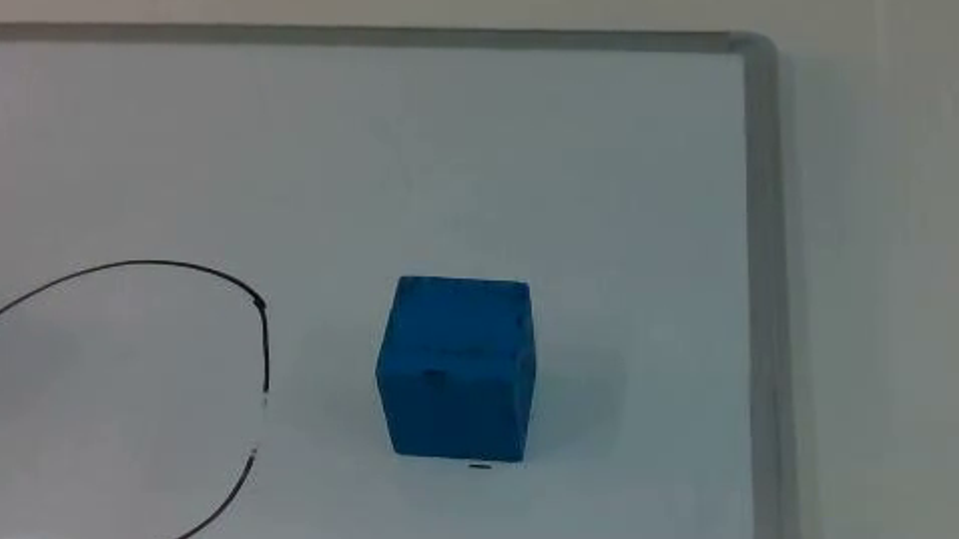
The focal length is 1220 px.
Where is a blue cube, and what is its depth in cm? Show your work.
Position in the image: (458, 351)
Opposite edges: (451, 458), (461, 278)
Span in pixels = √((461 - 451)² + (458 - 278)²) = 180 px
True span ≈ 6.8 cm
Distance = focal length × true span / span in pixels = 1220 × 6.8 / 180 = 46.1 cm
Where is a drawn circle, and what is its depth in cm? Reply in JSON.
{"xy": [109, 393], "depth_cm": 49.2}
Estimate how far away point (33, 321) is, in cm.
51.9
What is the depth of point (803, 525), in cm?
44.5
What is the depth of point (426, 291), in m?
0.449
